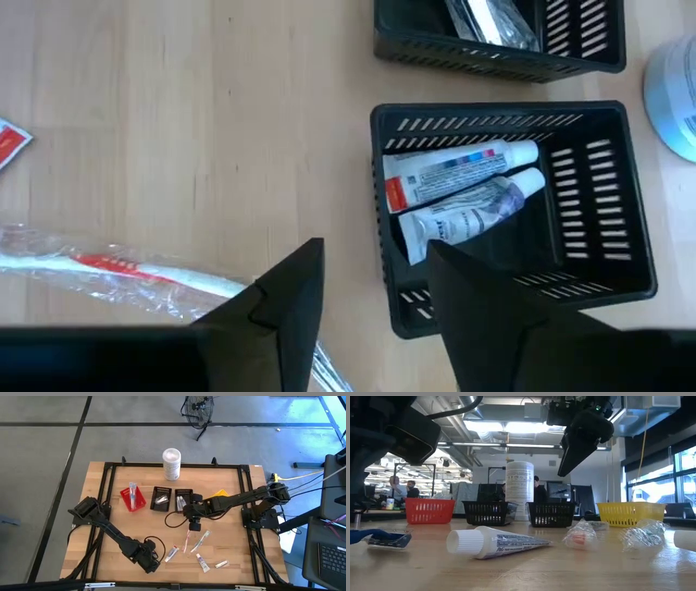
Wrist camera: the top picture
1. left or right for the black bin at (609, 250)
right
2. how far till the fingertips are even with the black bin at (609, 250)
about 9.1 centimetres
